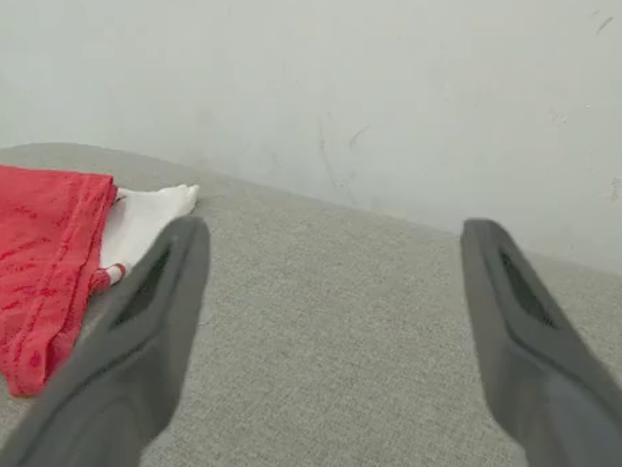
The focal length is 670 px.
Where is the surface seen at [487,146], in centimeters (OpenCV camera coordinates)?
(14.6, -7.2, 54.8)

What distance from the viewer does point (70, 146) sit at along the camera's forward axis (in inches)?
24.40

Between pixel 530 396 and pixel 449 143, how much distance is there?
503 mm

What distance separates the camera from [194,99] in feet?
2.286

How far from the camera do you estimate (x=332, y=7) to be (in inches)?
22.06

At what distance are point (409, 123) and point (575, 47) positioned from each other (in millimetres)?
156

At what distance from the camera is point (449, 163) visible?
0.575 metres

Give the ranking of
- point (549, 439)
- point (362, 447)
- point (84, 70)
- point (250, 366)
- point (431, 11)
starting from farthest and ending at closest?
point (84, 70), point (431, 11), point (250, 366), point (362, 447), point (549, 439)

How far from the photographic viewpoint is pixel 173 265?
0.099 m

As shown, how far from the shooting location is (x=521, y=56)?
0.496 meters

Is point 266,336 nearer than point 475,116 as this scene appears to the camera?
Yes

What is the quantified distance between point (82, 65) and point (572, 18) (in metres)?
0.545

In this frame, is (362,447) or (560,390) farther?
(362,447)

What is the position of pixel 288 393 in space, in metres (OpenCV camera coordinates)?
(-0.010, 0.069, 0.304)

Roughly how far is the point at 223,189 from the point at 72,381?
43.9 cm

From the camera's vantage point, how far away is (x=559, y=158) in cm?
51.9

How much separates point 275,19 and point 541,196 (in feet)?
0.923

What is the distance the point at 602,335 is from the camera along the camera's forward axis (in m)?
0.348

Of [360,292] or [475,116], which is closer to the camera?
[360,292]

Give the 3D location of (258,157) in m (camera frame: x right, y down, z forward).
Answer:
(-0.056, -0.079, 0.690)

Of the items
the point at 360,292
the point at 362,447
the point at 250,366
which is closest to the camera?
the point at 362,447

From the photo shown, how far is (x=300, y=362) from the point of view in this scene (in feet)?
1.056

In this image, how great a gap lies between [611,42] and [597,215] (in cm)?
14.0
